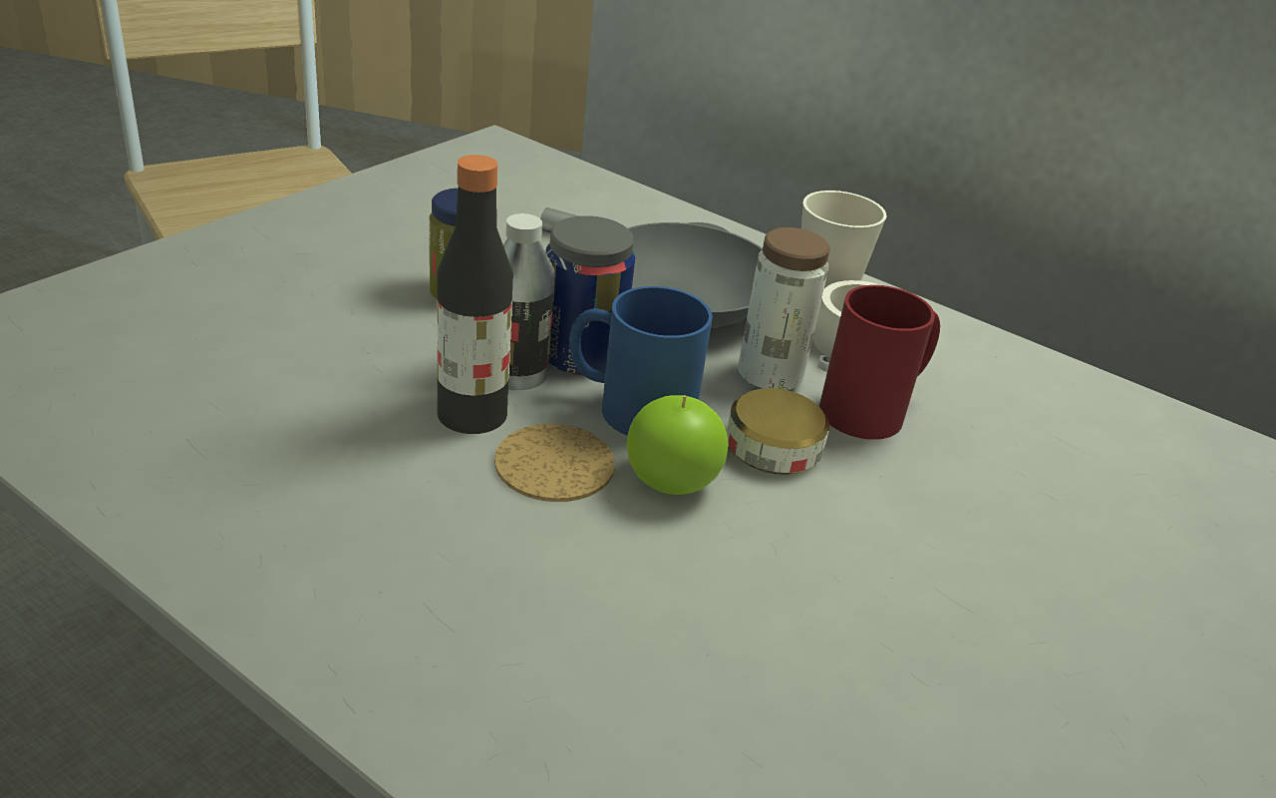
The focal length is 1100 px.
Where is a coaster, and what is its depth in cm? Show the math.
Location: (554, 462)
Edge pixels: (494, 462), (614, 462)
Span in the image = 614 - 494 = 120 px
Real span ~ 9.8 cm
Distance from the camera = focal length * real span / span in the image = 1100 * 9.8 / 120 = 89.8 cm
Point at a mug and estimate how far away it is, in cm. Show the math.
Location: (877, 360)
Edge pixels: (862, 438), (898, 288)
Span in the image = sqrt((898 - 862)**2 + (438 - 288)**2) = 154 px
Real span ~ 13.8 cm
Distance from the camera = focal length * real span / span in the image = 1100 * 13.8 / 154 = 98.6 cm
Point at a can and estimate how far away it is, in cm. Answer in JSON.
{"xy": [777, 431], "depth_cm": 91.4}
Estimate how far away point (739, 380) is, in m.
1.036
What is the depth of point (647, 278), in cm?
116.8
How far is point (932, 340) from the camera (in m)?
1.005
